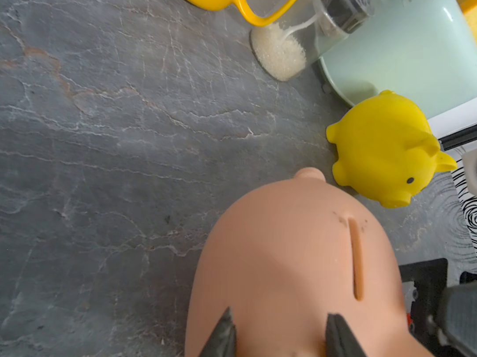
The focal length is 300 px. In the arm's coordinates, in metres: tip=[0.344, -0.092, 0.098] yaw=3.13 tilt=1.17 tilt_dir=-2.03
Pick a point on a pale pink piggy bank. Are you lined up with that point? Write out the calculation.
Pale pink piggy bank: pixel (298, 259)
Going straight down, the gripper lands at: (279, 324)
Error right in the picture ≈ 0.007 m
Error up in the picture ≈ 0.020 m
Picture right, in the arm's axes = (cos(yaw), sin(yaw)) = (cos(3.13), sin(3.13)) = (-1.000, 0.012)
Picture up, in the arm's axes = (-sin(yaw), cos(yaw)) = (-0.012, -1.000)
Move = error right * picture right + error up * picture up = 0.007 * (-1.000, 0.012) + 0.020 * (-0.012, -1.000) = (-0.007, -0.020) m
Goal = tip + move = (0.344, -0.092) + (-0.007, -0.020) = (0.337, -0.112) m
Distance to move = sqrt((-0.007)^2 + (-0.020)^2) = 0.021 m
Lined up (within 0.02 m)? 0.021 >= 0.02, so no
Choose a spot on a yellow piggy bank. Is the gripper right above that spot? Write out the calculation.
Yellow piggy bank: pixel (389, 162)
Going straight down, the gripper lands at: (279, 324)
Error right in the picture ≈ 0.184 m
Error up in the picture ≈ 0.137 m
Picture right, in the arm's axes = (cos(yaw), sin(yaw)) = (cos(3.13), sin(3.13)) = (-1.000, 0.012)
Picture up, in the arm's axes = (-sin(yaw), cos(yaw)) = (-0.012, -1.000)
Move = error right * picture right + error up * picture up = 0.184 * (-1.000, 0.012) + 0.137 * (-0.012, -1.000) = (-0.186, -0.135) m
Goal = tip + move = (0.344, -0.092) + (-0.186, -0.135) = (0.158, -0.227) m
Distance to move = sqrt((-0.186)^2 + (-0.135)^2) = 0.230 m
Lined up (within 0.02 m)? 0.230 >= 0.02, so no
